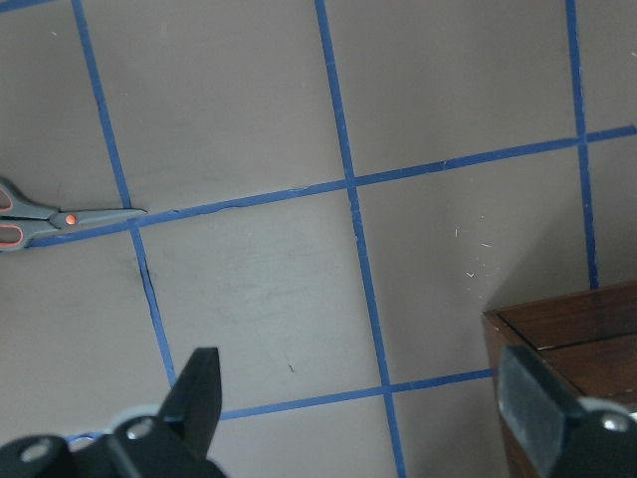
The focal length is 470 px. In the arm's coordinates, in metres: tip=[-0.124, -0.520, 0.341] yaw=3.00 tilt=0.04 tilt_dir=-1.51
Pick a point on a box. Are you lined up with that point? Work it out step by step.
Box: pixel (577, 338)
Spot straight below the gripper: (347, 220)
Gap right in the picture ~ 0.195 m
Gap up in the picture ~ -0.089 m
Picture right, in the arm's axes = (cos(yaw), sin(yaw)) = (cos(3.00), sin(3.00)) = (-0.990, 0.141)
Picture up, in the arm's axes = (-sin(yaw), cos(yaw)) = (-0.141, -0.990)
Move = gap right * picture right + gap up * picture up = 0.195 * (-0.990, 0.141) + (-0.089) * (-0.141, -0.990) = (-0.181, 0.116) m
Target = tip + move = (-0.124, -0.520) + (-0.181, 0.116) = (-0.305, -0.404) m
Distance to move = sqrt((-0.181)**2 + 0.116**2) = 0.215 m
Lined up (within 0.02 m)? 0.215 >= 0.02, so no
